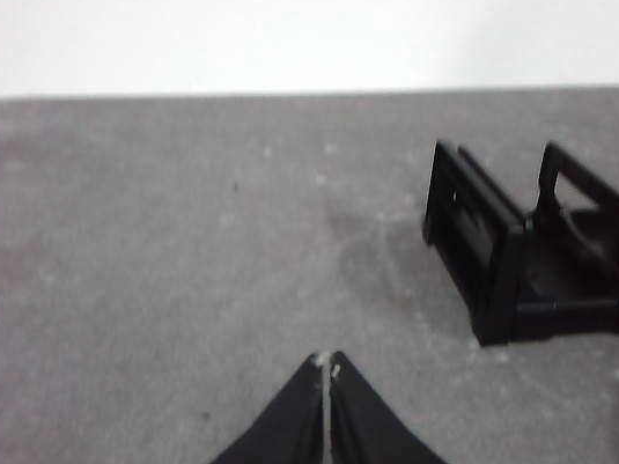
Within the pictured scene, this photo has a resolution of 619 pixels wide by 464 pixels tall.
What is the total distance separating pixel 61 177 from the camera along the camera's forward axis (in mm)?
488

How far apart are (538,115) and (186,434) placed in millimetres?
568

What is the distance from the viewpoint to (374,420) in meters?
0.088

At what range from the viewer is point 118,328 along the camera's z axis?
1.022 ft

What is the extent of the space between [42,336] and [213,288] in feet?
0.329

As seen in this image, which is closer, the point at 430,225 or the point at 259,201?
the point at 430,225

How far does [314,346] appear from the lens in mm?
296

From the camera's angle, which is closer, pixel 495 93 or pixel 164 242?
pixel 164 242

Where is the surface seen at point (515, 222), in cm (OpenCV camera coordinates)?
(10.3, -0.5, 26.0)

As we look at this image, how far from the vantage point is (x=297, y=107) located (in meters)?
0.667

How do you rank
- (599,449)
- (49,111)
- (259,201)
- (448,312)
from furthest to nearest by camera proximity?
(49,111)
(259,201)
(448,312)
(599,449)

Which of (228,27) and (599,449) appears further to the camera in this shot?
(228,27)

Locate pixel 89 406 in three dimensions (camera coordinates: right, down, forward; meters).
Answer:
(-0.108, 0.086, 0.262)

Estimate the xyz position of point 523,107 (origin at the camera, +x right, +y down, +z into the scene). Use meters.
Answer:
(0.272, -0.159, 0.665)

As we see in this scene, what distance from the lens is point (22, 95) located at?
2.327 feet

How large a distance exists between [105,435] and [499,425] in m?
0.186

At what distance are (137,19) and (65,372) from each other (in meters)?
0.523

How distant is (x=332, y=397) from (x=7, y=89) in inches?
29.70

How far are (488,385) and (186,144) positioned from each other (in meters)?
0.403

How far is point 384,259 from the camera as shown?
1.215ft

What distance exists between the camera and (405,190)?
0.465 m

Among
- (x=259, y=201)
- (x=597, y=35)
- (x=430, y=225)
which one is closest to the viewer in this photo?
(x=430, y=225)

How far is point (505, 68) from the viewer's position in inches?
28.49
